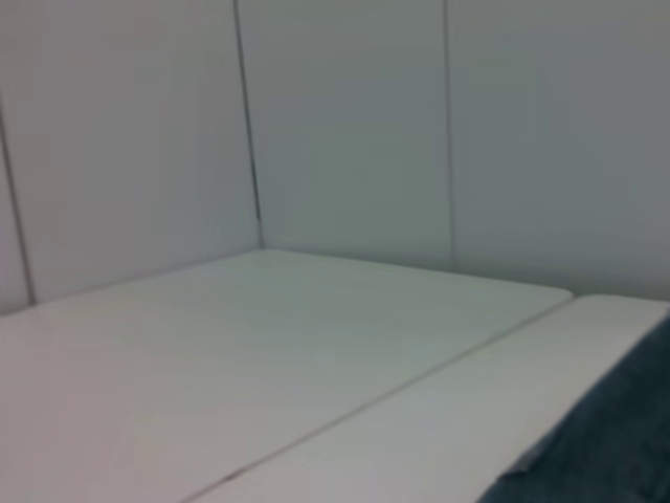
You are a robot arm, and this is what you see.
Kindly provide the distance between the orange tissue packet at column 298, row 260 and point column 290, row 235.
I'd need a view that shows the orange tissue packet, and this one doesn't.
